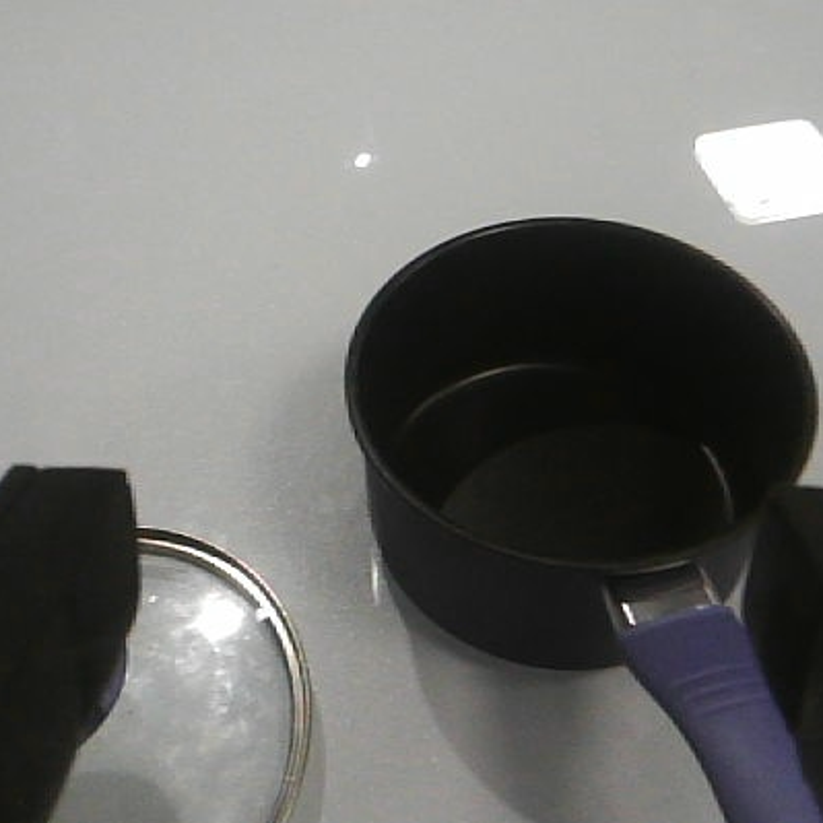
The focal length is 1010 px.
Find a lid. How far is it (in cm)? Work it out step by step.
Location: (194, 766)
Edges: (119, 696), (306, 755)
Span in the image = √((306 − 119)² + (755 − 696)²) = 196 px
True span ≈ 7.4 cm
Depth = focal length × true span ÷ span in the image = 1010 × 7.4 ÷ 196 = 38.1 cm
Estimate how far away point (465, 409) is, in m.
0.459
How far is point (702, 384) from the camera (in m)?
0.424
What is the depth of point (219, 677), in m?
0.377
